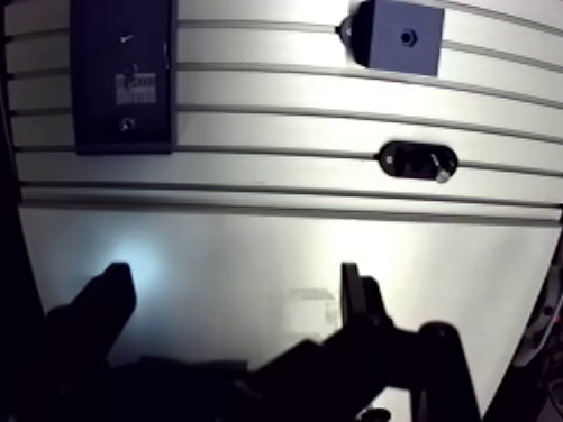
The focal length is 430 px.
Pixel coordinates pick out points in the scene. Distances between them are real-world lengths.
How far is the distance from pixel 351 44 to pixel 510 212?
32.8cm

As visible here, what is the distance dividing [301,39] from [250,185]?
0.19 meters

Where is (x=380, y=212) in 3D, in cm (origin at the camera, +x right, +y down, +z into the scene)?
(12.8, 0.2, 54.9)

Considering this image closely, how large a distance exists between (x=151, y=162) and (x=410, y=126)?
1.056 ft

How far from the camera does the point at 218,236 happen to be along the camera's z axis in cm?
54.5

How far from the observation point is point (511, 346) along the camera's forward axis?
0.64 meters

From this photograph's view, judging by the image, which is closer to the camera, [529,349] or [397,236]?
[397,236]

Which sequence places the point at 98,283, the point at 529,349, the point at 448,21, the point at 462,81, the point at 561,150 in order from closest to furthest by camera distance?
the point at 98,283 → the point at 448,21 → the point at 462,81 → the point at 561,150 → the point at 529,349

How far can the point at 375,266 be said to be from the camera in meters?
0.57

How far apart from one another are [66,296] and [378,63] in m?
0.53

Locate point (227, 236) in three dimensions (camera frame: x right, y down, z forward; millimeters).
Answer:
(-68, 32, 545)

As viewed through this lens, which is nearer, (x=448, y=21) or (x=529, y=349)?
(x=448, y=21)

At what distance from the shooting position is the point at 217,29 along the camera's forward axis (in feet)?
1.49

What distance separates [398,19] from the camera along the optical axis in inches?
15.16

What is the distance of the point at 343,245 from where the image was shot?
1.827 ft

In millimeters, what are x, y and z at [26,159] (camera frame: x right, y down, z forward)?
(-348, -71, 509)

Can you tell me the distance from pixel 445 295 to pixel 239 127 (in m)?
0.38

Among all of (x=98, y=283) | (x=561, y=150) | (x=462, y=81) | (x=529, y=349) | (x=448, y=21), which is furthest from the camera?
(x=529, y=349)

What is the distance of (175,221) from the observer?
536mm

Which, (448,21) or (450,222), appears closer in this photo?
(448,21)

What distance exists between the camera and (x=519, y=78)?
47.2cm

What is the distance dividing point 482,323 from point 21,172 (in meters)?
0.73

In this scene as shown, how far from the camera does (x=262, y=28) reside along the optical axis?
45.8 cm
